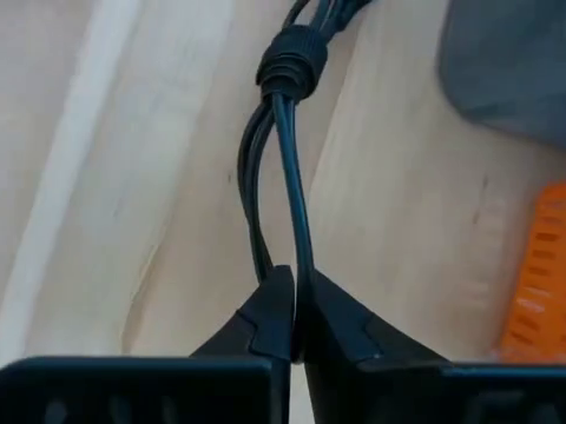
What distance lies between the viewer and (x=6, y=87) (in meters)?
0.123

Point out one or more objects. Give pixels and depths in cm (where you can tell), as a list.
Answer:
- thin black USB cable [289, 157]
- wrap [295, 58]: 10.7 cm

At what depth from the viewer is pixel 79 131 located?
5.08 inches

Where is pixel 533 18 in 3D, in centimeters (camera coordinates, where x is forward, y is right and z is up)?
(16.9, 10.6, 8.2)

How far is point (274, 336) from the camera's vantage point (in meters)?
0.065

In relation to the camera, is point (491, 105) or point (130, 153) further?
point (491, 105)

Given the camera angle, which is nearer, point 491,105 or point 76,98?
point 76,98

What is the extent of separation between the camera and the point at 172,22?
13.5 cm

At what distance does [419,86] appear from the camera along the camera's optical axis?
0.160 meters

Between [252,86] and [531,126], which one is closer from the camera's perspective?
[252,86]

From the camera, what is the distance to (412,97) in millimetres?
159

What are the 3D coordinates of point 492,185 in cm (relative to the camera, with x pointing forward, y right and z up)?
(17.0, 9.0, 1.1)

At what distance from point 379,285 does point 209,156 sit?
8.6 cm

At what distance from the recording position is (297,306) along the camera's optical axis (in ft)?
0.289

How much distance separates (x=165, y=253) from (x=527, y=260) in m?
0.153

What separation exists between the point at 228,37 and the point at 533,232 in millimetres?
152

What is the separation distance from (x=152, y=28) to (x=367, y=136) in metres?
0.090

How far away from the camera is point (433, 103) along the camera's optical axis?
0.162 meters
